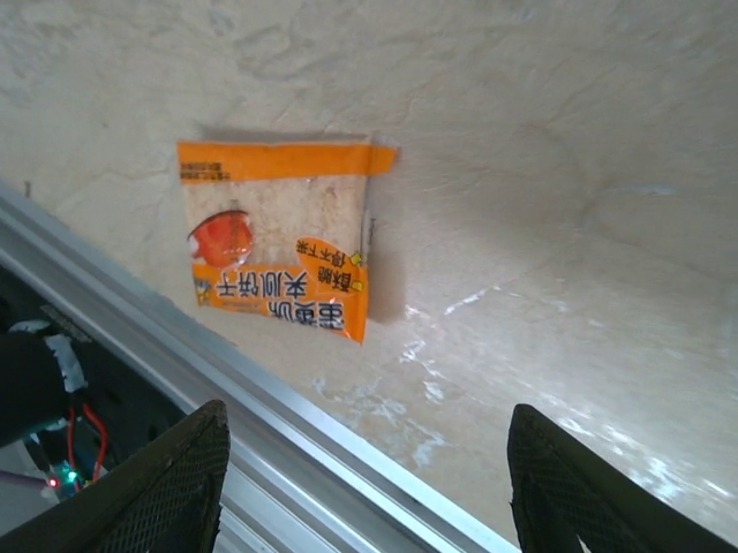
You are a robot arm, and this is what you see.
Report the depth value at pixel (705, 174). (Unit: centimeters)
13.3
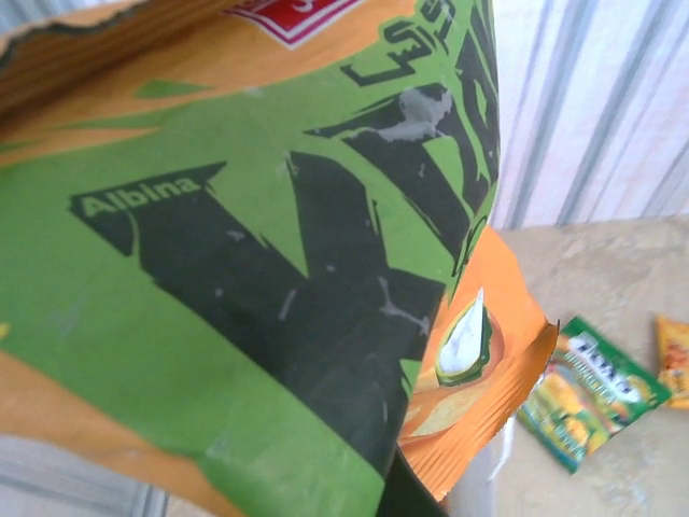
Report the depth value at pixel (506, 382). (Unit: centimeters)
14.8
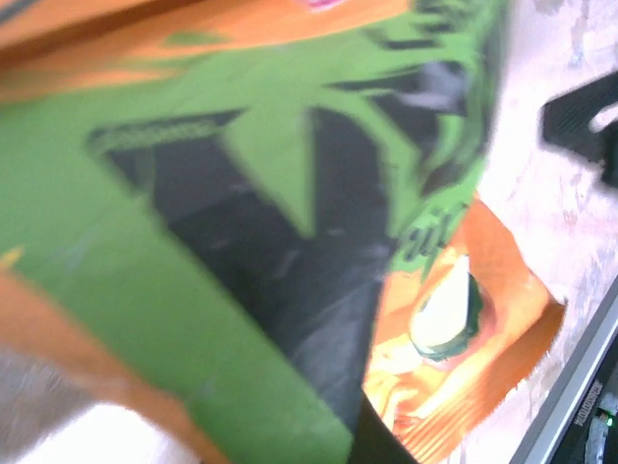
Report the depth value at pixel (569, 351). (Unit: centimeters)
28.0
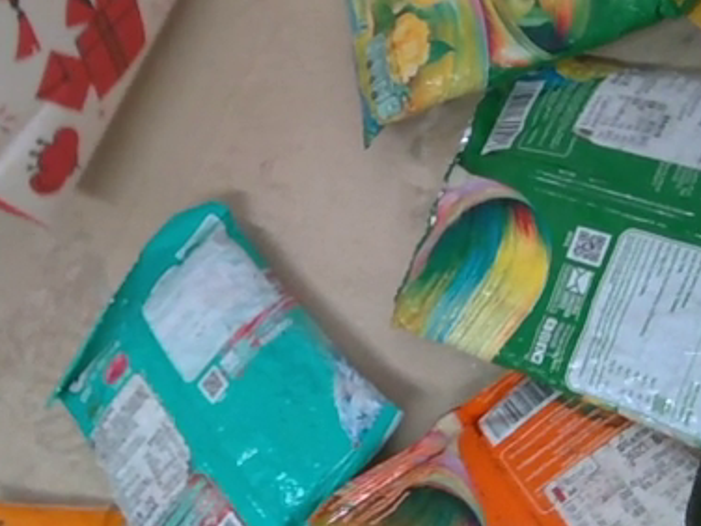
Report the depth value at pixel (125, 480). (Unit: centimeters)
33.7
